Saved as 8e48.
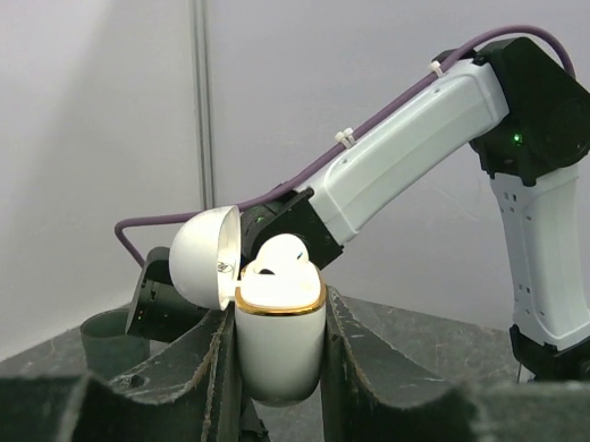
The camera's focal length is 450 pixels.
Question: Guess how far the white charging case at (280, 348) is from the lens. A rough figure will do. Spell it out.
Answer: ten centimetres

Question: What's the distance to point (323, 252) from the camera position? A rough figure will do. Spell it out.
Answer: thirty-four centimetres

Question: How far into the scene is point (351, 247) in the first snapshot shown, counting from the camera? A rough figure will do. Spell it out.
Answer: ninety-four centimetres

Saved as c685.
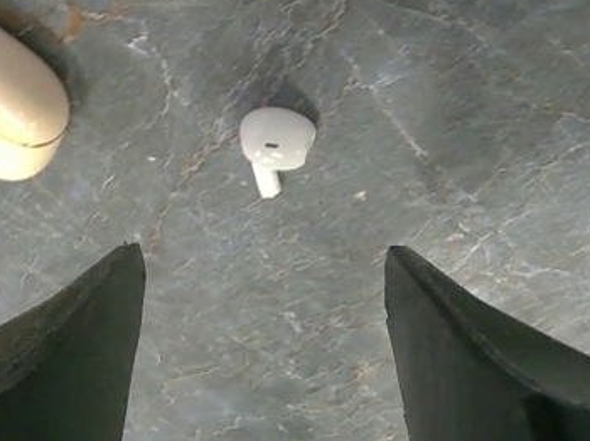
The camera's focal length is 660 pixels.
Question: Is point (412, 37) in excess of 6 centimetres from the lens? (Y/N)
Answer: Y

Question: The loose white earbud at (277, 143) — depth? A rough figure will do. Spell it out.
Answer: fifteen centimetres

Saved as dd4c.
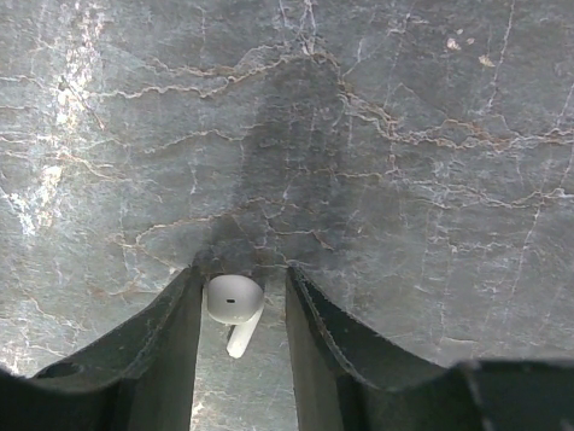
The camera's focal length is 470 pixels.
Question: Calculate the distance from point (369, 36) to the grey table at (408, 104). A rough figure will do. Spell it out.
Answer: two centimetres

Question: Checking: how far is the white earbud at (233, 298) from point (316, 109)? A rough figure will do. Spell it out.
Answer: six centimetres

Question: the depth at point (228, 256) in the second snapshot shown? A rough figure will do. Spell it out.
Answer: twenty-one centimetres

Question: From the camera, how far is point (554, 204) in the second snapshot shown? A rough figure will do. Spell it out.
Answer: fifteen centimetres

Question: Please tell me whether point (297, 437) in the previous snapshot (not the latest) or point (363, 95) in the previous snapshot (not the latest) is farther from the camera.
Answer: point (297, 437) in the previous snapshot (not the latest)

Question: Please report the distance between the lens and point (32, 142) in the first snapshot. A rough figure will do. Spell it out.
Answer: seventy-two centimetres

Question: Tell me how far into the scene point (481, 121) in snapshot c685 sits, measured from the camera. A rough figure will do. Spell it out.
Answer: fourteen centimetres

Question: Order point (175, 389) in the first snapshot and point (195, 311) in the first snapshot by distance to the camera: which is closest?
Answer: point (175, 389) in the first snapshot

